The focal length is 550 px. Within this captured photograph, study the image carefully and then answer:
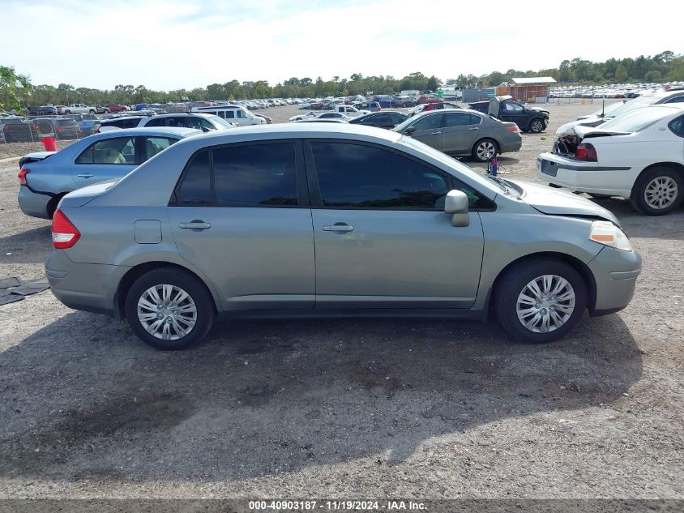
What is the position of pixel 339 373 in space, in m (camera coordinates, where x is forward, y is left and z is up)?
(4.20, 0.02, -0.89)

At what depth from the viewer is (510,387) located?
12.8ft

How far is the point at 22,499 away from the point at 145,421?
2.79 feet

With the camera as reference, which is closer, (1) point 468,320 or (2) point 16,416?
(2) point 16,416

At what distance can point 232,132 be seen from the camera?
4648mm

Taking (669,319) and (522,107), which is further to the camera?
(522,107)

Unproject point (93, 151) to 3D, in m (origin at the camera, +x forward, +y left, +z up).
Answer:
(8.50, 3.84, 1.63)

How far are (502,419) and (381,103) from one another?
63.8m

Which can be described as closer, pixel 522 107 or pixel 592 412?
pixel 592 412

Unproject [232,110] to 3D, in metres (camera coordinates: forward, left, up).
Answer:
(27.43, 5.44, 7.28)

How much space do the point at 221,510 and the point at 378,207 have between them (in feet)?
8.10

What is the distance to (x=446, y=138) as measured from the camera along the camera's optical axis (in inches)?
616

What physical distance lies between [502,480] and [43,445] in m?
2.80

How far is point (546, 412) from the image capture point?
3606 mm

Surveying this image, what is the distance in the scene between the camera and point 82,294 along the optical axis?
4.62m

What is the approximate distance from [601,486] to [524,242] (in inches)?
74.7

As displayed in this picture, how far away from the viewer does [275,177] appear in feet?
14.6

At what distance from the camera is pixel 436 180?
14.4 feet

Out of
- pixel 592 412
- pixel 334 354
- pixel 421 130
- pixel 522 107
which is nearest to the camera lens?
pixel 592 412

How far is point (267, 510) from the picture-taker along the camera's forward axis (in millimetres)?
2838

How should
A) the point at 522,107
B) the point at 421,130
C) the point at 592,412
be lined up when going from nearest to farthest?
the point at 592,412
the point at 421,130
the point at 522,107

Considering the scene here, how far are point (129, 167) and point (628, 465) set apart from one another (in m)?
7.62

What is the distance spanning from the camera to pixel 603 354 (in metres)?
4.35
